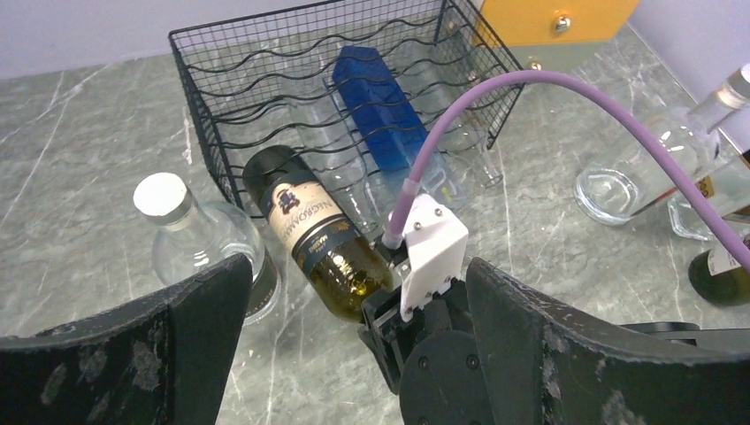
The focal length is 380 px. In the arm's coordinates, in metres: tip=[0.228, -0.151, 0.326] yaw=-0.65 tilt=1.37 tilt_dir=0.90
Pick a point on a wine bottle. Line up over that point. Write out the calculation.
Wine bottle: at (309, 230)
Going straight down, the gripper lands at: (339, 360)
Offset right in the picture ≈ -0.037 m
Offset up in the picture ≈ 0.109 m
Picture right, in the arm's axes = (cos(yaw), sin(yaw)) = (cos(-0.65), sin(-0.65)) = (0.796, -0.605)
Picture up, in the arm's axes = (-sin(yaw), cos(yaw)) = (0.605, 0.796)
Move = offset right · picture right + offset up · picture up = -0.037 · (0.796, -0.605) + 0.109 · (0.605, 0.796) = (0.036, 0.109) m
New position = tip + move = (0.228, -0.151) + (0.036, 0.109) = (0.264, -0.042) m
Length of the move = √(0.036² + 0.109²) = 0.115 m
Lined up before moving (within 0.02 m)? 0.115 ≥ 0.02, so no
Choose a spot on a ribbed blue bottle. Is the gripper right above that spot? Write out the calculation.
Ribbed blue bottle: at (380, 97)
Going straight down, the gripper lands at: (339, 360)
Offset right in the picture ≈ 0.035 m
Offset up in the picture ≈ 0.323 m
Picture right, in the arm's axes = (cos(yaw), sin(yaw)) = (cos(-0.65), sin(-0.65)) = (0.796, -0.605)
Picture up, in the arm's axes = (-sin(yaw), cos(yaw)) = (0.605, 0.796)
Move = offset right · picture right + offset up · picture up = 0.035 · (0.796, -0.605) + 0.323 · (0.605, 0.796) = (0.223, 0.236) m
New position = tip + move = (0.228, -0.151) + (0.223, 0.236) = (0.451, 0.085) m
Length of the move = √(0.223² + 0.236²) = 0.325 m
Lined up (within 0.02 m)? 0.325 ≥ 0.02, so no
